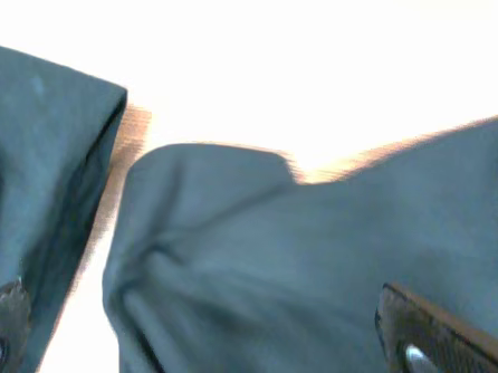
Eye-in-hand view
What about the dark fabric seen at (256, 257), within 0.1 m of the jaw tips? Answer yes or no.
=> No
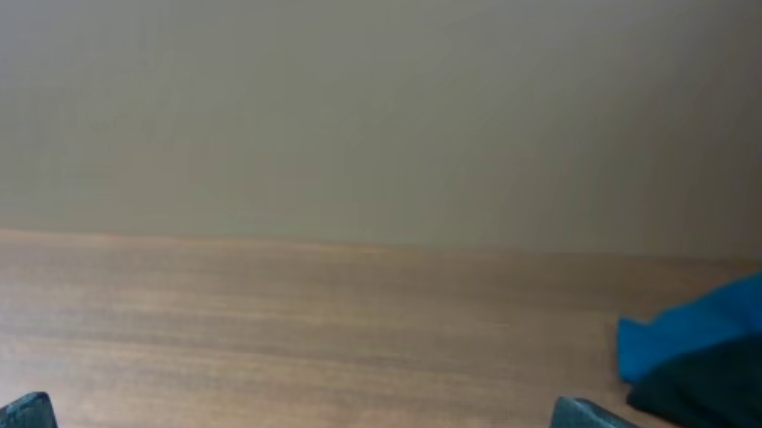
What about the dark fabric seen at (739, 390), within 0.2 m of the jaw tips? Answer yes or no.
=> No
